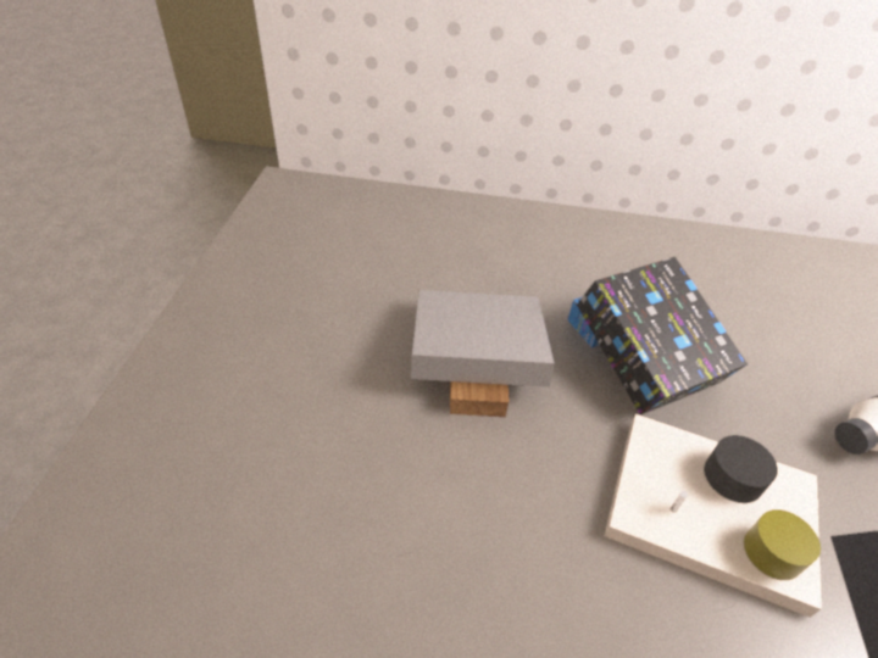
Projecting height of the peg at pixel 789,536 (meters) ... 0.027 m
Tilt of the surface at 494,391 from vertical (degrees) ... 90 deg
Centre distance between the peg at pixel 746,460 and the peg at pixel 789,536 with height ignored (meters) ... 0.066 m
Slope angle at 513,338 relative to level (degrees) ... 13 deg
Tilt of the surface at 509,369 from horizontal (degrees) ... 77 deg
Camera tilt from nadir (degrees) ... 45 deg
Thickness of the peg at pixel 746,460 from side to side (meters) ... 0.049 m
